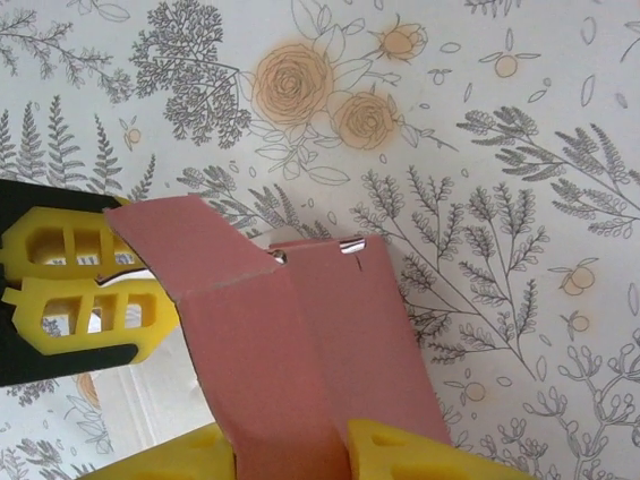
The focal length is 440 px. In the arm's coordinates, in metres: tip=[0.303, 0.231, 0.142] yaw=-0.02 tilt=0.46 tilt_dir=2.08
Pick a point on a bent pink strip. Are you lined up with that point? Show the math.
Bent pink strip: pixel (282, 374)
Spot straight below the gripper: (296, 439)
Error right in the image ≈ 0.000 m
Error up in the image ≈ 0.017 m
Image right, in the arm's axes = (cos(yaw), sin(yaw)) = (cos(-0.02), sin(-0.02)) = (1.000, -0.020)
Image up, in the arm's axes = (-sin(yaw), cos(yaw)) = (0.020, 1.000)
Move = error right × image right + error up × image up = 0.000 × (1.000, -0.020) + 0.017 × (0.020, 1.000) = (0.000, 0.017) m
New position = tip + move = (0.303, 0.231) + (0.000, 0.017) = (0.303, 0.248) m
Distance to move = √(0.000² + 0.017²) = 0.017 m
Lined up (within 0.02 m)? 0.017 < 0.02, so yes
